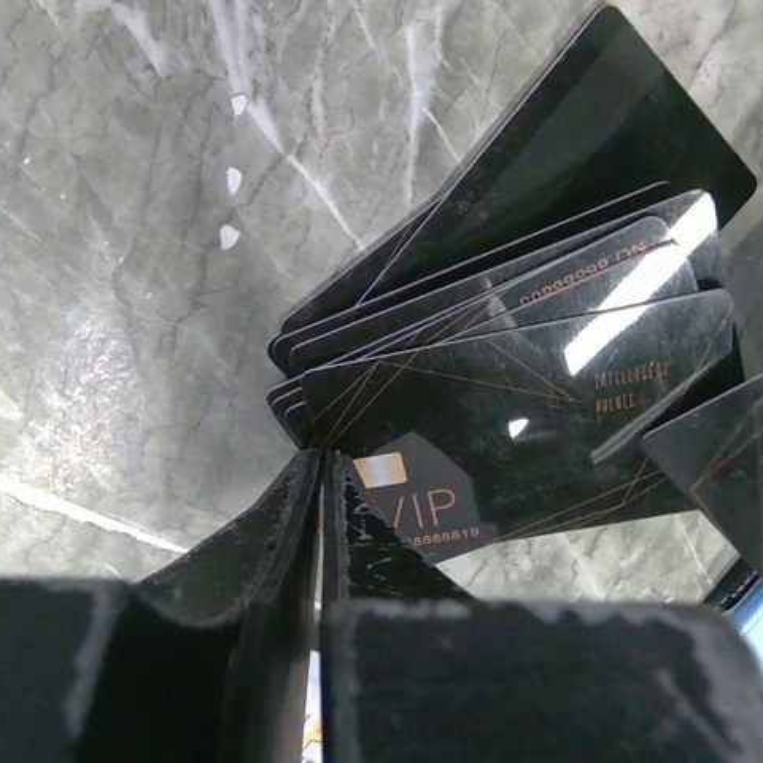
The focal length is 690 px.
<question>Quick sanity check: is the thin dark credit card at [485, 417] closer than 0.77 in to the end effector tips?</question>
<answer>No</answer>
